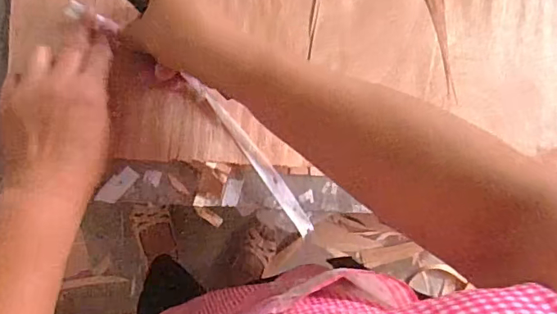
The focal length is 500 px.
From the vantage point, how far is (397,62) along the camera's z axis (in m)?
0.442

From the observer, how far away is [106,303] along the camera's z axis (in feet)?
3.996

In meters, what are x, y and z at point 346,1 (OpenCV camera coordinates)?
(0.058, -0.135, 0.432)

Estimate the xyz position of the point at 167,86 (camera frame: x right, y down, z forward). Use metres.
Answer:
(-0.091, -0.057, 0.397)

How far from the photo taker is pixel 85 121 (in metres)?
0.335

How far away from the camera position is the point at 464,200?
271 millimetres

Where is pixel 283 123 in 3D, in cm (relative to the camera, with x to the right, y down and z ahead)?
(0.2, -2.2, 32.1)

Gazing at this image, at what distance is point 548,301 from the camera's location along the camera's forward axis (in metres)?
0.221

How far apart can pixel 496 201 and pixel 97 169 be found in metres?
0.252

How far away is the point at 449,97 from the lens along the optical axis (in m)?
0.456

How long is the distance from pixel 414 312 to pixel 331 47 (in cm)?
25.4

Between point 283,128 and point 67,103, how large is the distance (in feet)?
0.485

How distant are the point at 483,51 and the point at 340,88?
0.238 metres

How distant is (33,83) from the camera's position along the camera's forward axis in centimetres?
33.2

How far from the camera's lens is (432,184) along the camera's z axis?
27.7 cm

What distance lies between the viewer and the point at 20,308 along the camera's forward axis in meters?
0.289
